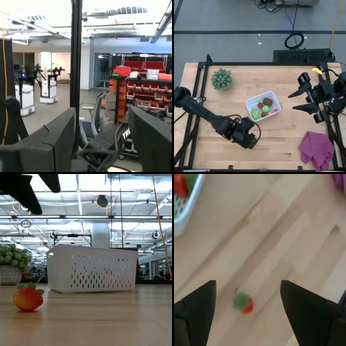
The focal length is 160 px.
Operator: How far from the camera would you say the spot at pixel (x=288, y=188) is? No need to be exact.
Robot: 29 centimetres
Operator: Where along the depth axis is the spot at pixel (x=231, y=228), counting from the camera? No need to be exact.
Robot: 24 centimetres
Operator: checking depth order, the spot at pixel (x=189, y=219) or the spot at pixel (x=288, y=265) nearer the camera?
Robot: the spot at pixel (x=189, y=219)
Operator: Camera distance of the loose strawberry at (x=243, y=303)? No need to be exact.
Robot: 23 centimetres
